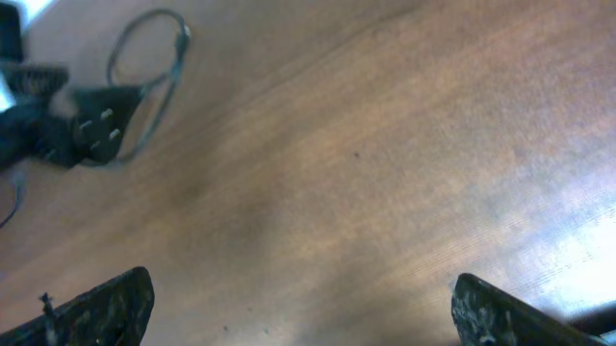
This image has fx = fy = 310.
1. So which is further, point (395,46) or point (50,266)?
point (50,266)
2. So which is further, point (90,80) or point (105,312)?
point (90,80)
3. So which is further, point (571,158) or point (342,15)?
point (342,15)
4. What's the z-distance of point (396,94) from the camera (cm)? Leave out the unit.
32
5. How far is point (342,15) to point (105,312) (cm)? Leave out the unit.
37
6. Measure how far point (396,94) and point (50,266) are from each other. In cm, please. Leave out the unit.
54
